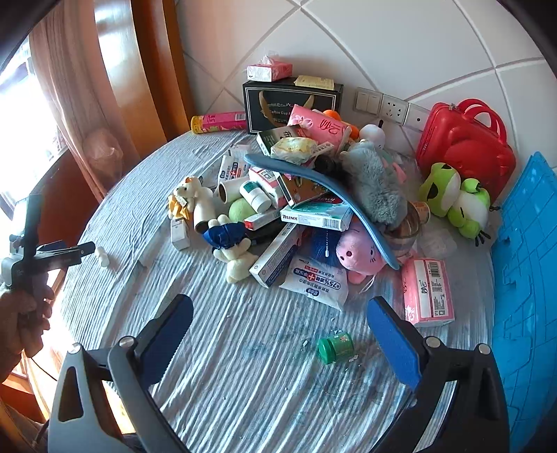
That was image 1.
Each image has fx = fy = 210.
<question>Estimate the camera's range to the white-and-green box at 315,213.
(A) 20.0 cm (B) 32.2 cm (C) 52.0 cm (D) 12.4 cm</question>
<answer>(B) 32.2 cm</answer>
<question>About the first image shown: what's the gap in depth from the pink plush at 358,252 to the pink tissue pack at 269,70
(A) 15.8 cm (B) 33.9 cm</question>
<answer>(A) 15.8 cm</answer>
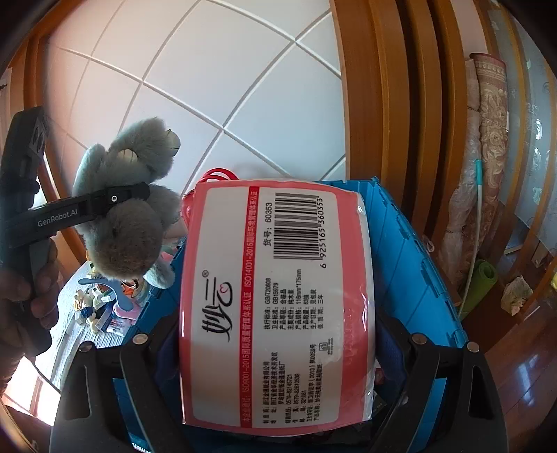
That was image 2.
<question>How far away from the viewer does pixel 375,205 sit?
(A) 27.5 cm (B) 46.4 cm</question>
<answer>(B) 46.4 cm</answer>
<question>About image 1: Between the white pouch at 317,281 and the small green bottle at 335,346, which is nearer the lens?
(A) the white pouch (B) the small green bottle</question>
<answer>(B) the small green bottle</answer>
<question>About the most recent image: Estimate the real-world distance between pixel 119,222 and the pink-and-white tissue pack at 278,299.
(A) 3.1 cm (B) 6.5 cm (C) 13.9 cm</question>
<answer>(C) 13.9 cm</answer>
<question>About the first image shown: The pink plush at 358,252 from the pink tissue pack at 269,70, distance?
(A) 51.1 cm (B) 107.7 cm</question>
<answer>(A) 51.1 cm</answer>
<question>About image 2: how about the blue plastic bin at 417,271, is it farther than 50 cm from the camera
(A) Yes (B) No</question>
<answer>(B) No</answer>
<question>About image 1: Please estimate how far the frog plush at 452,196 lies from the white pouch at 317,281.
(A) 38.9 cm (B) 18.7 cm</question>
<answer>(A) 38.9 cm</answer>
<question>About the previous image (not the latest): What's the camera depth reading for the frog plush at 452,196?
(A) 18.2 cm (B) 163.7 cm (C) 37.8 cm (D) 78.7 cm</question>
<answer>(C) 37.8 cm</answer>
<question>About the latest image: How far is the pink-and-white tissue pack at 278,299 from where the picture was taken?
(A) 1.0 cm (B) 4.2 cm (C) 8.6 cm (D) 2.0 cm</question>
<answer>(C) 8.6 cm</answer>
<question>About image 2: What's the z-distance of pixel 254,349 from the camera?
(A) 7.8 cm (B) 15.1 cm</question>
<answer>(A) 7.8 cm</answer>
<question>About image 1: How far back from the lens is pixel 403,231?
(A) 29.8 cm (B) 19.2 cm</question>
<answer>(A) 29.8 cm</answer>
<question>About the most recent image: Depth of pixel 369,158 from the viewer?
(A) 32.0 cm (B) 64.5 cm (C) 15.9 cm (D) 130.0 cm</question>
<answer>(B) 64.5 cm</answer>
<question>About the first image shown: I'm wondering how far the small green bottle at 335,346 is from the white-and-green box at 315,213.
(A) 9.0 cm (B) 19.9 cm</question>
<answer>(B) 19.9 cm</answer>
